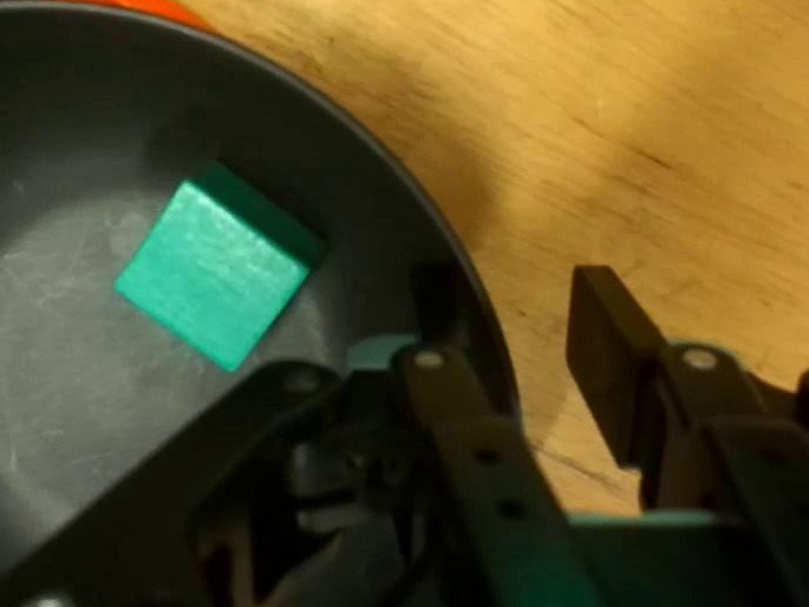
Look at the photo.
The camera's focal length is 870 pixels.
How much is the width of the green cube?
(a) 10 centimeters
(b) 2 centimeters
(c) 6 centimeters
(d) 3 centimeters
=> d
